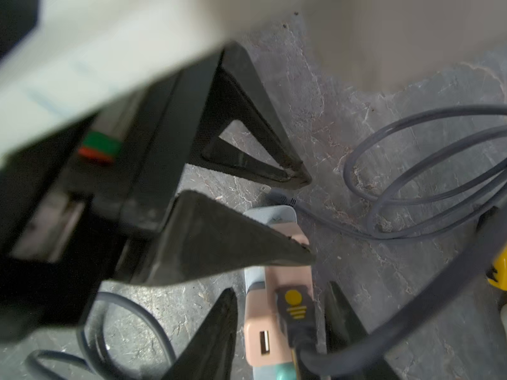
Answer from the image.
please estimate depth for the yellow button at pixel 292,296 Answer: 103 mm.
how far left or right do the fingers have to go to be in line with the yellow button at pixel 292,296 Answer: Right by 7 mm.
